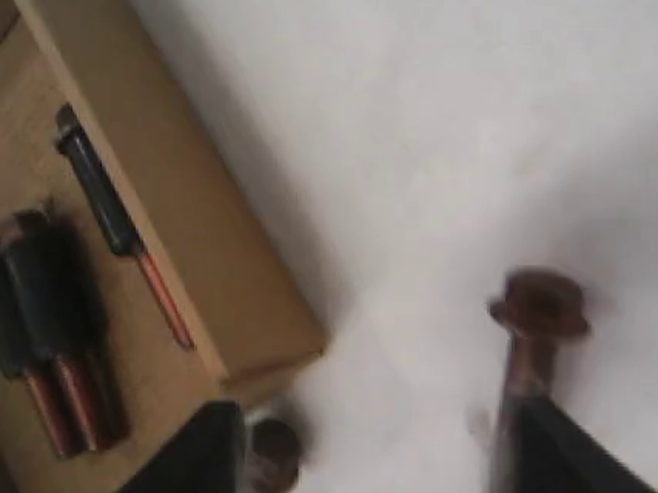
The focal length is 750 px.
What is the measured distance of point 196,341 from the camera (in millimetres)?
166

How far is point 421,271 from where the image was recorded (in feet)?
0.581

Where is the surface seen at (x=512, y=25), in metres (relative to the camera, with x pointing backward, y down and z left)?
(-0.161, -0.048, -0.040)

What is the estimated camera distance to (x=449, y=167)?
172 millimetres

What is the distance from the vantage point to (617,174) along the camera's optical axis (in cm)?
15.1

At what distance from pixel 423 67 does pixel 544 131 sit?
0.033m

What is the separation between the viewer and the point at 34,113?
0.252 m

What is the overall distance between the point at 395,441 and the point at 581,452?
0.305 ft

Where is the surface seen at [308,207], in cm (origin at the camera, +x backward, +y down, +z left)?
(-19.5, -1.0, 0.5)

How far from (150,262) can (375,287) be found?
6.6 centimetres

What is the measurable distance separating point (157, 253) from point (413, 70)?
7.2 centimetres

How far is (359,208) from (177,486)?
0.346 feet

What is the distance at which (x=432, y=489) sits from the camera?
0.178m

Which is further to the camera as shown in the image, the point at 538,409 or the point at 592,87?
the point at 592,87

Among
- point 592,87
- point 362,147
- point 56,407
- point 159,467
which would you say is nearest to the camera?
point 159,467

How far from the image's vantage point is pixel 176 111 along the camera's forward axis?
208mm

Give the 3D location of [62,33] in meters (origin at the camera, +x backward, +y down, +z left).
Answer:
(-0.193, -0.053, 0.066)

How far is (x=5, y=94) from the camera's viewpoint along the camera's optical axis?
0.854 ft

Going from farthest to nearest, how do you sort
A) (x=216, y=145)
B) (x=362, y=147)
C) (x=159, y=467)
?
1. (x=216, y=145)
2. (x=362, y=147)
3. (x=159, y=467)

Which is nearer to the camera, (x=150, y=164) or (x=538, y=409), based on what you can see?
(x=538, y=409)

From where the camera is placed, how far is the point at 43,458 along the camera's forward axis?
25.8 centimetres

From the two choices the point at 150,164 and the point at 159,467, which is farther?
the point at 150,164

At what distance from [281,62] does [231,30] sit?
19mm
